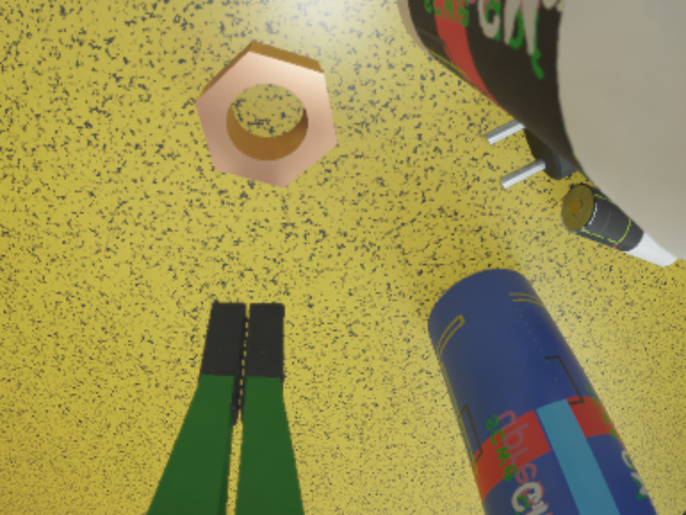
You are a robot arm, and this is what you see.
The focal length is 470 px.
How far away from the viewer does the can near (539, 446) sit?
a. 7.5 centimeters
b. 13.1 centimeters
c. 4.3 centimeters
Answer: b
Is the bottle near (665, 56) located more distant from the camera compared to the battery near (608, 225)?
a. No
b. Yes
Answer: a
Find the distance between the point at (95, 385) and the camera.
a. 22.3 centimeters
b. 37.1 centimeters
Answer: a
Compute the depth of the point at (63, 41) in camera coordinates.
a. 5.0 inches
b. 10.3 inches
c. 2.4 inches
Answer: a
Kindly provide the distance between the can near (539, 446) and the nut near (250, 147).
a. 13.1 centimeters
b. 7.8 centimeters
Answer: a
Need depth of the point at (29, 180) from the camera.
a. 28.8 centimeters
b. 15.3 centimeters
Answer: b
